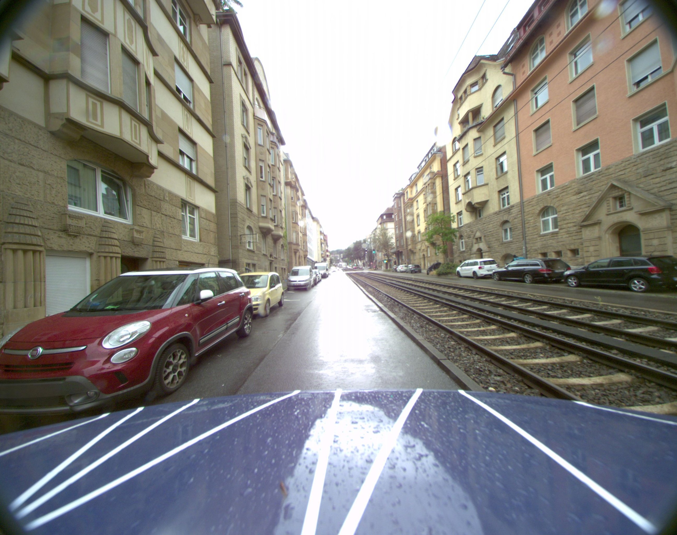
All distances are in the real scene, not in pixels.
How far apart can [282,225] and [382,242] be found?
3764 centimetres

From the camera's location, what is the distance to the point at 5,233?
4829 mm

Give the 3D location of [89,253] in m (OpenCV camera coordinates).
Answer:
(-6.86, -0.47, 6.52)

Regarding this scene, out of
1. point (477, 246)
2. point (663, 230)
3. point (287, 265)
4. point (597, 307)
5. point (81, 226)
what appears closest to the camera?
point (81, 226)

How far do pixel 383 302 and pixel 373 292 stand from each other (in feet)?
14.5

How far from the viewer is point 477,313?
7698 mm

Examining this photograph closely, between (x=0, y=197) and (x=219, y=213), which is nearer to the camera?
(x=0, y=197)

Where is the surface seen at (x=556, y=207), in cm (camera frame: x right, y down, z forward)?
(1594, -458, 1746)

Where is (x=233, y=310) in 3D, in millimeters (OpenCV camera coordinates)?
(-2258, 862, 5046)

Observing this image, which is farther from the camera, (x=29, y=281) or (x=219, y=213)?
(x=219, y=213)

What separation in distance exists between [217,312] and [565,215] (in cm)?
2249

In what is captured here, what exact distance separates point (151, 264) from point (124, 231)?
1421 millimetres

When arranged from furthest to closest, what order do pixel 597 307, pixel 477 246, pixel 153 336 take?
pixel 477 246 > pixel 597 307 > pixel 153 336

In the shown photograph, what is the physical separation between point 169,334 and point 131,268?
7.35 metres

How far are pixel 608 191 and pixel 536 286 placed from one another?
6.95 meters

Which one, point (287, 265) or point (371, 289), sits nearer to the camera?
point (371, 289)

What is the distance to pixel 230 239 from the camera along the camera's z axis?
1634 centimetres

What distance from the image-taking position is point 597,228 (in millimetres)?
14611

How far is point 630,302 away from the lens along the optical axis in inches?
325

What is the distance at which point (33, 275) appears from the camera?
5177mm

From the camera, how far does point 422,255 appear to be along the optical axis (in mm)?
46073

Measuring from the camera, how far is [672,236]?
37.8 feet

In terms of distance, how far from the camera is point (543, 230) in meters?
19.0
